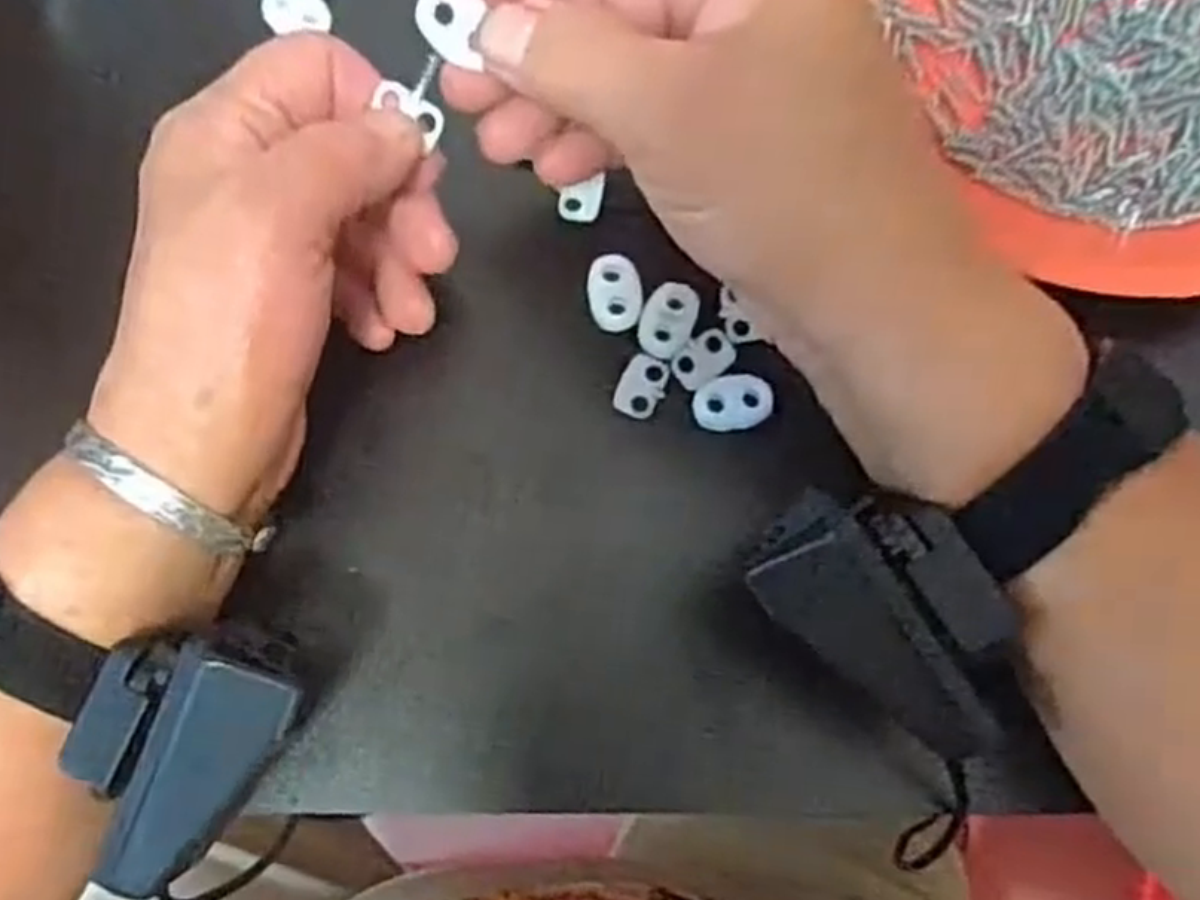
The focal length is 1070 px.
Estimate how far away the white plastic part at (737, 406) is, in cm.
31.0
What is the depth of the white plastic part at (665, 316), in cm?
31.5
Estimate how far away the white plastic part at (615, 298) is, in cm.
31.6
